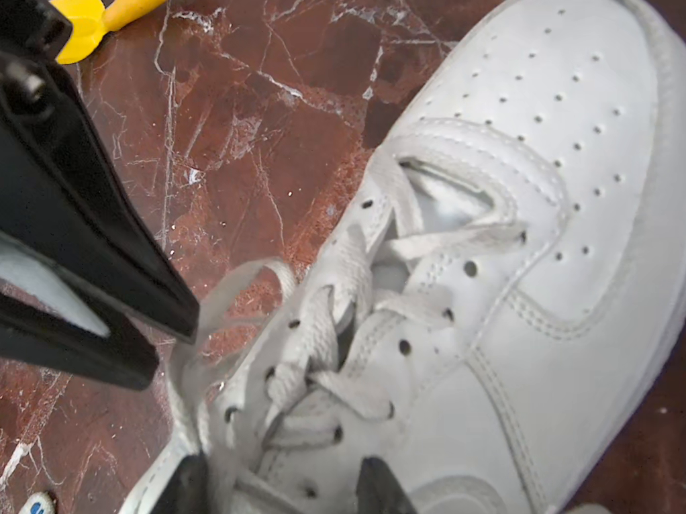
vertical offset, wrist-cam image, gripper line to the lacing at pixel (358, 396)
(in m)

0.006 m up in the wrist view.

In which lateral direction, left or right, does the lacing at pixel (358, 396) sit relative to the gripper?

Pretty sure it's right.

i need the depth for the lacing at pixel (358, 396)
(in m)

0.105 m or so.

